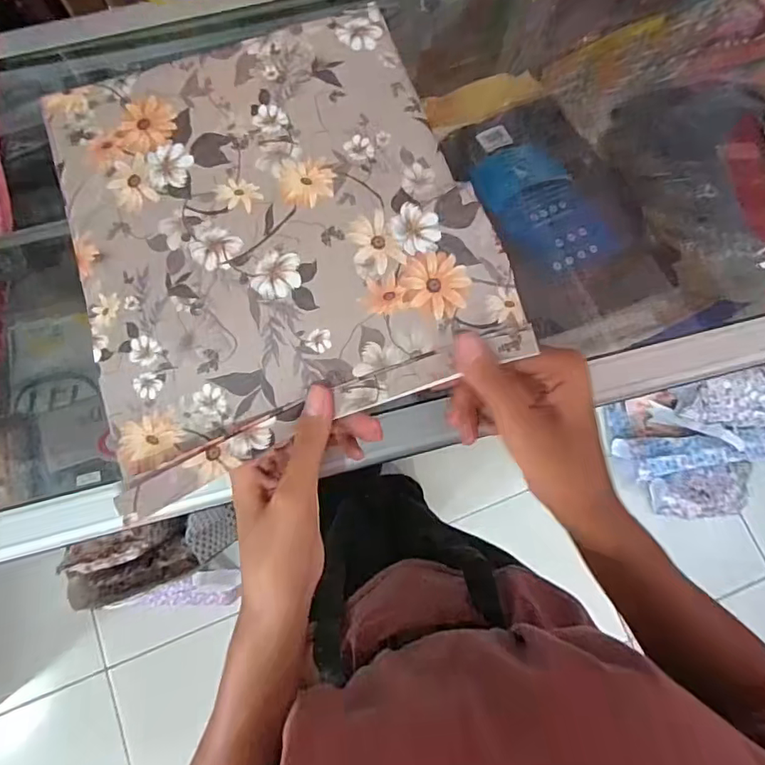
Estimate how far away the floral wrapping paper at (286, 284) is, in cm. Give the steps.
Edges: (100, 393), (508, 257)
Physical size ≈ 24.0 cm
Size in the image = √((508 − 100)² + (393 − 257)²) = 430 px
Focal length ≈ 510 px
Depth = focal length × physical size ÷ size in the image = 510 × 24.0 ÷ 430 = 28.5 cm
